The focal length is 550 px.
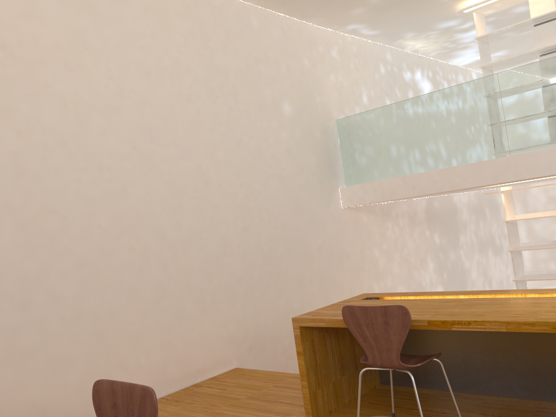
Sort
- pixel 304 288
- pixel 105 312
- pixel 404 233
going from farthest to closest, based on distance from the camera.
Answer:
pixel 404 233, pixel 304 288, pixel 105 312

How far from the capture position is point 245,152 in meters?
5.08

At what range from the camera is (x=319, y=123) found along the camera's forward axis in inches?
235

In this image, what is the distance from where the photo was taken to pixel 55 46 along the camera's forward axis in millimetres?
3834

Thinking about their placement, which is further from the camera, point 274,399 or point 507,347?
point 274,399

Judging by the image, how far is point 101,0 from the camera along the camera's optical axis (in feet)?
13.6

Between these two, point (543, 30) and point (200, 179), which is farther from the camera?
point (543, 30)

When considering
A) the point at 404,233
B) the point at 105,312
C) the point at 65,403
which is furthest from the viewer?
the point at 404,233

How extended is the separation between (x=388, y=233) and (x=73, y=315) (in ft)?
13.5

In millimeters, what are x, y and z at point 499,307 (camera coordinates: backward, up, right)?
(-2648, -475, 1069)

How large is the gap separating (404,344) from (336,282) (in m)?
2.33

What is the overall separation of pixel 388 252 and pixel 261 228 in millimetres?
2189

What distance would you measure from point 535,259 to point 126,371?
8.24 m

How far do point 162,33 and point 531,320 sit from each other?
3.58 meters

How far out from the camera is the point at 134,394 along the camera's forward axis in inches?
70.9

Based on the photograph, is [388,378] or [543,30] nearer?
[388,378]

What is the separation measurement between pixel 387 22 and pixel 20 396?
5316 mm

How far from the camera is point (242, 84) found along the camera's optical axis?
517 cm

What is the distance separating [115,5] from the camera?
424 cm

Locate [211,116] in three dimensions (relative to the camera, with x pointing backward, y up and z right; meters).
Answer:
(-4.82, 0.81, -0.59)

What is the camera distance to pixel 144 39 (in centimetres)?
440

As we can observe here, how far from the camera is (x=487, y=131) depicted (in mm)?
5062

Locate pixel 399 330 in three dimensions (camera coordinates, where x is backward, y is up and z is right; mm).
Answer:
(-2593, -576, 573)
